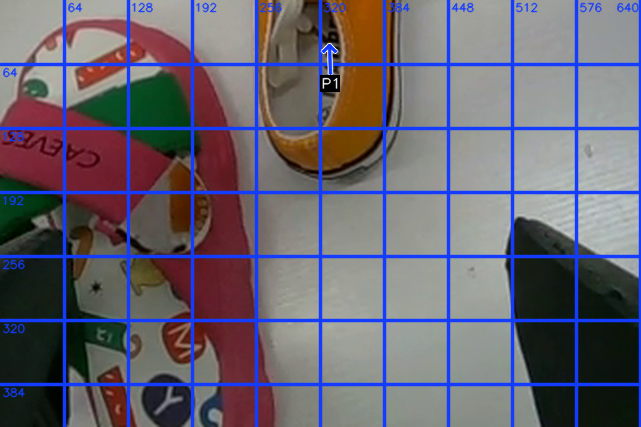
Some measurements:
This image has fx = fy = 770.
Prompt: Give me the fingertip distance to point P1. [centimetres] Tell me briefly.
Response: Around 24.0 cm, I'd say.

